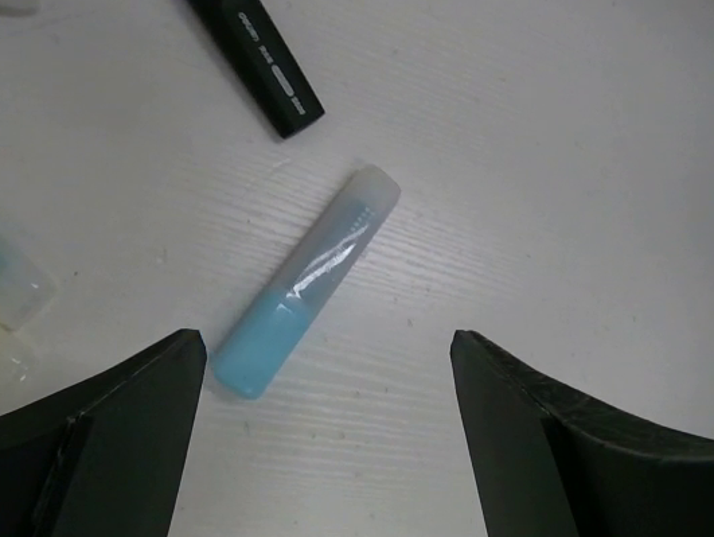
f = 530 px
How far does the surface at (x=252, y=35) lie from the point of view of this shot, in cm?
The camera is 22.2 cm from the surface at (x=252, y=35).
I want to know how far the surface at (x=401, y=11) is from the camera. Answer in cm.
About 26.6 cm from the camera.
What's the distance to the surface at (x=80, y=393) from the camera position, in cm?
That's 9.6 cm.
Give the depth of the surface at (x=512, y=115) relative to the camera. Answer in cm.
It's 28.6 cm away.
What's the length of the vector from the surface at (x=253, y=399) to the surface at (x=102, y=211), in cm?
Looks like 9.6 cm.
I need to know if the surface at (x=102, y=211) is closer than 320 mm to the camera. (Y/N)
Y.
